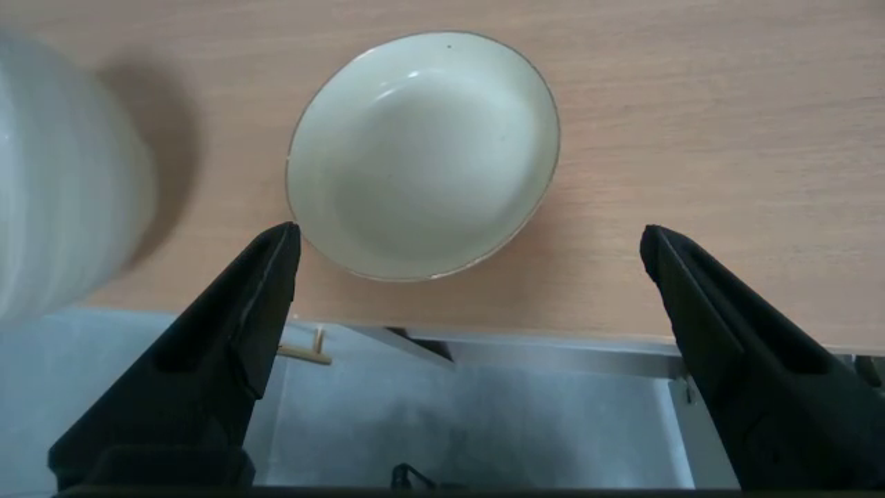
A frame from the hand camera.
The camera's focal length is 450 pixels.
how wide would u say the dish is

Roughly 14.2 centimeters.

